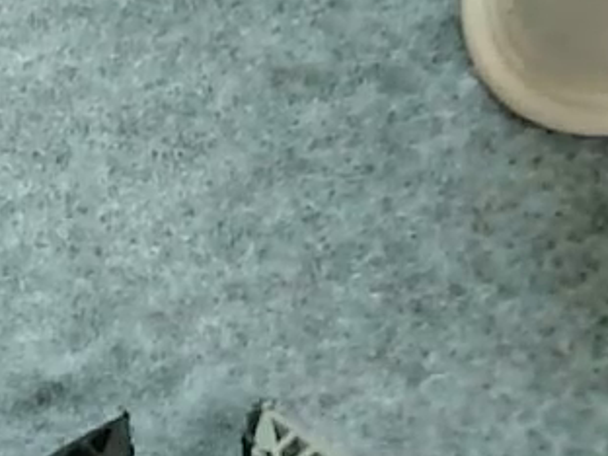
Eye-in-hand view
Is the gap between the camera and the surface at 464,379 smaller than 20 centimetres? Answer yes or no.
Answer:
yes
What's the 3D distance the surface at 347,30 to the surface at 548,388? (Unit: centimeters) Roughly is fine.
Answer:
~6 centimetres
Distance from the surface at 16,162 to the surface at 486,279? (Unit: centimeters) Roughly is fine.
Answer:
~7 centimetres
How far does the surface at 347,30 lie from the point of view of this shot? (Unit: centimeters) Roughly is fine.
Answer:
~13 centimetres
